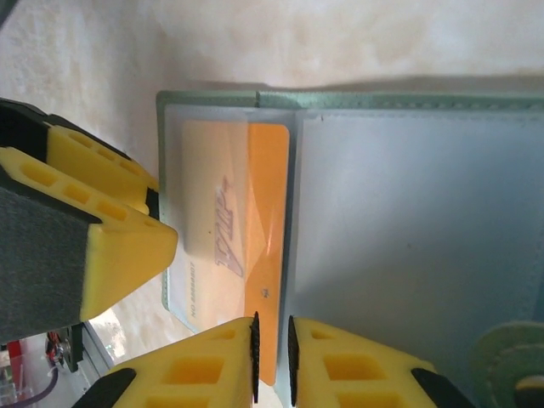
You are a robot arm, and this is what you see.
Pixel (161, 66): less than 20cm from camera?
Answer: yes
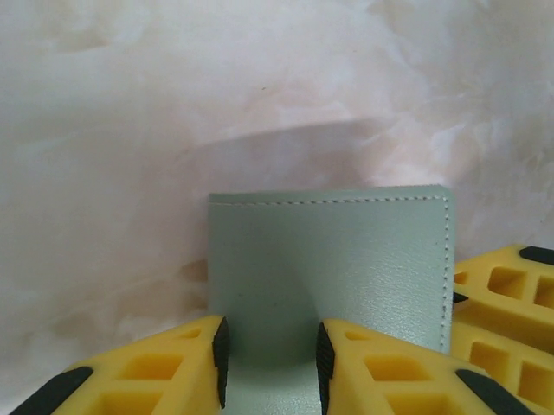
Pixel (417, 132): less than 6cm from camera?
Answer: no
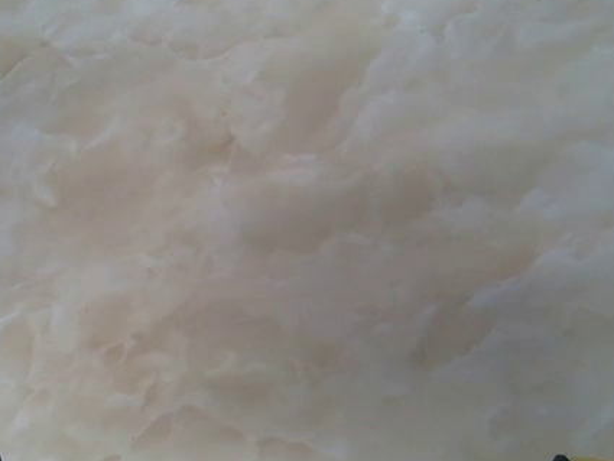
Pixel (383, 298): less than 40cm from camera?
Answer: yes
